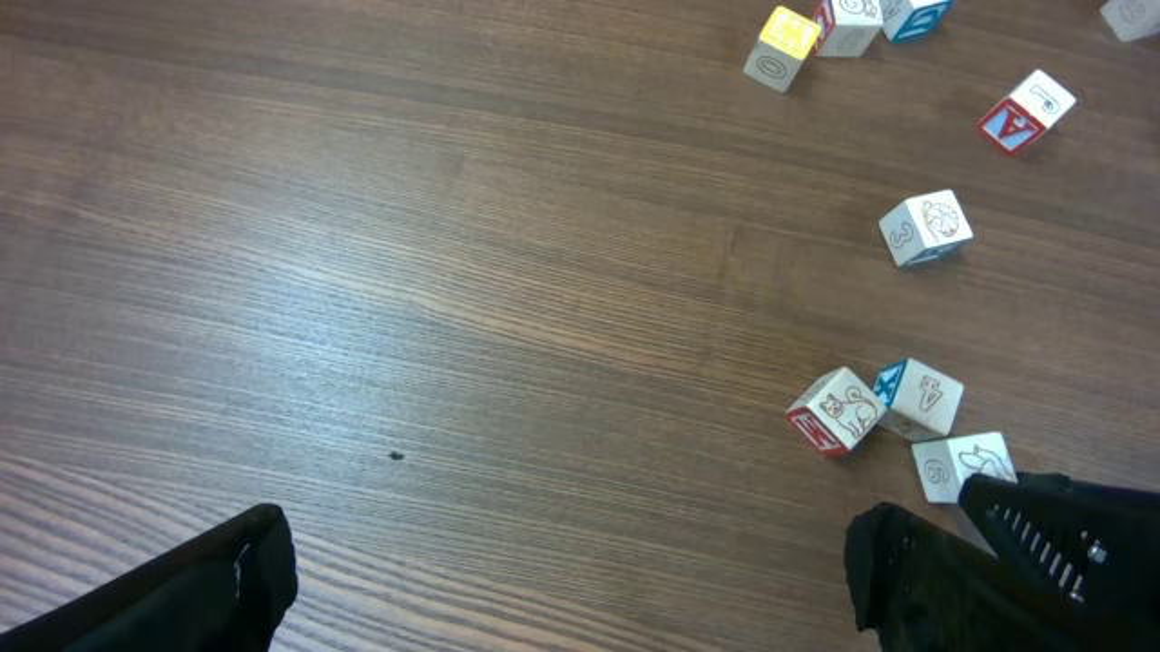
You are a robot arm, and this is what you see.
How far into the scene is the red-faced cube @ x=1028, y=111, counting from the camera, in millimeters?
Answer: 340 mm
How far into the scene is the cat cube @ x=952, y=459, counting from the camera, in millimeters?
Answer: 283 mm
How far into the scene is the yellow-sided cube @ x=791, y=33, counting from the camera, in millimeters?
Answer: 347 mm
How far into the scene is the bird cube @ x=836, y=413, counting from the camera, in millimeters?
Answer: 284 mm
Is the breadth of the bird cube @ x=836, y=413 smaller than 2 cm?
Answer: no
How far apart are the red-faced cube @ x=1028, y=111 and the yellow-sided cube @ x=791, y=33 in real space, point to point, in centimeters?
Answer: 14.5 cm
